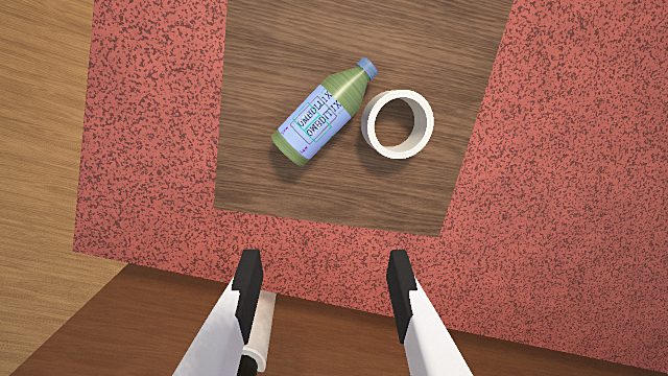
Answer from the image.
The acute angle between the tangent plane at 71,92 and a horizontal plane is 0 degrees.
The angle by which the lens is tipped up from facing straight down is 18 degrees.
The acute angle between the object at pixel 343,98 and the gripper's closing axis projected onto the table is 45 degrees.
